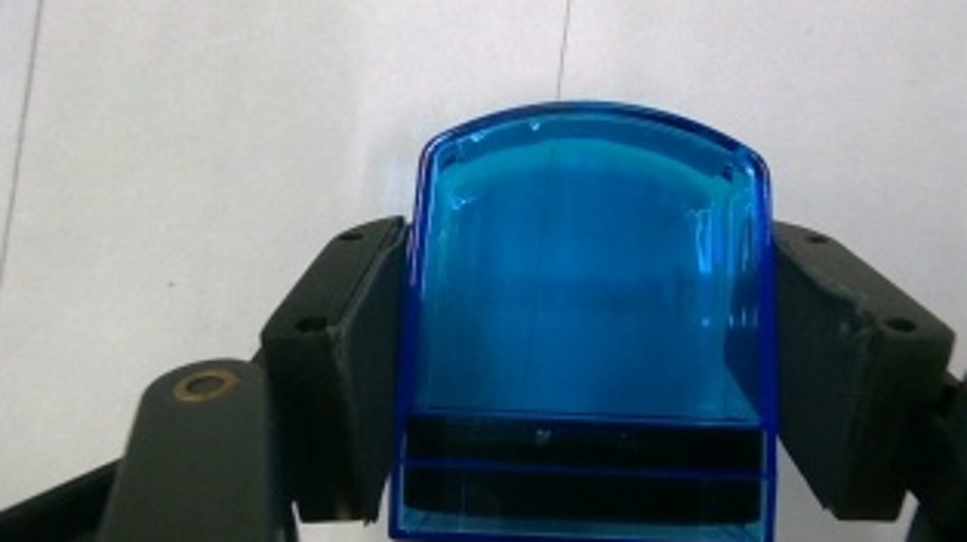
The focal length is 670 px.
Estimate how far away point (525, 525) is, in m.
0.09
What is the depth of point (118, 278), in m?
0.12
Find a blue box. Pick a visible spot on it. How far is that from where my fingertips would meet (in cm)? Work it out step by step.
Where the fingertips would meet: at (562, 307), depth ≈ 10.8 cm
Blue box: at (589, 386), depth ≈ 8.8 cm
Ahead = object depth − fingertip depth = 8.8 − 10.8 = -2.0 cm
Right of the fingertips ≈ 0.3 cm
Down from the fingertips ≈ 1.1 cm
Distance = √(ahead² + right² + down²) = √((-2.0)² + 0.3² + 1.1²) = 2.3 cm
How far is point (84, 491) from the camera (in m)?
0.07
